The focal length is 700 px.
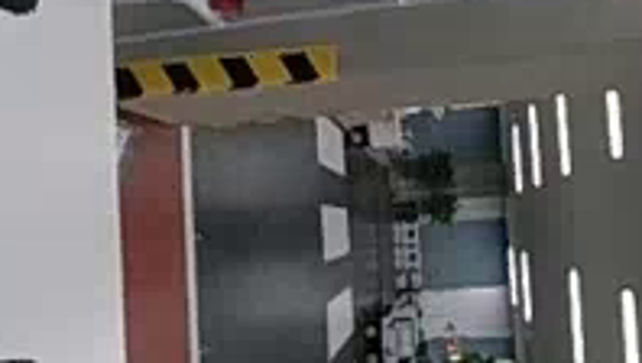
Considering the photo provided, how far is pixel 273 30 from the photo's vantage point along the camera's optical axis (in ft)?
6.980

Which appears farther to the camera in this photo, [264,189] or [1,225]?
[264,189]

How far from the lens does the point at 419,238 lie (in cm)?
973.1

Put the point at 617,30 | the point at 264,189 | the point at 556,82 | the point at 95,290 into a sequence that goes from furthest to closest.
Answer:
the point at 264,189 > the point at 556,82 > the point at 617,30 > the point at 95,290

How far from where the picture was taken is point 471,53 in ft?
6.671

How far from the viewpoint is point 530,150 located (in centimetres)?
878.3

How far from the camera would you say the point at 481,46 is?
2028 millimetres

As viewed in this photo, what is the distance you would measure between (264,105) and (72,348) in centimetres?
207.1

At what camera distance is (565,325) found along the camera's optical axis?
27.323 feet

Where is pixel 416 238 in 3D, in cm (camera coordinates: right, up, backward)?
(131.7, -78.5, -972.3)

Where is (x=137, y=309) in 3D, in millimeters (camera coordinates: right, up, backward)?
(-675, -472, -2577)

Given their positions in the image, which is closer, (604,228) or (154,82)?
(154,82)

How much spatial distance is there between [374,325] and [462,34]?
7940 mm

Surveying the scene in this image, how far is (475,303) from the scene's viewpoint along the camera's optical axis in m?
9.554

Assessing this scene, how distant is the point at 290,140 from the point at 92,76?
16.348ft

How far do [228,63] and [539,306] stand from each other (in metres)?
7.073

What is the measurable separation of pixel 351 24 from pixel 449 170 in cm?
785.2

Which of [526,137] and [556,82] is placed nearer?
[556,82]

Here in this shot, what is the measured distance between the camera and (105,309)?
0.542 meters

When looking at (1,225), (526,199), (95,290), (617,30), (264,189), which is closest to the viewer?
(1,225)

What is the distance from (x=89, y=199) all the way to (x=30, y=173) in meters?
0.075

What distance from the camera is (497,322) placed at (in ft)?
31.101

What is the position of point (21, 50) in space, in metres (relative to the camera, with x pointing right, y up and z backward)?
(-0.196, 0.086, -0.455)
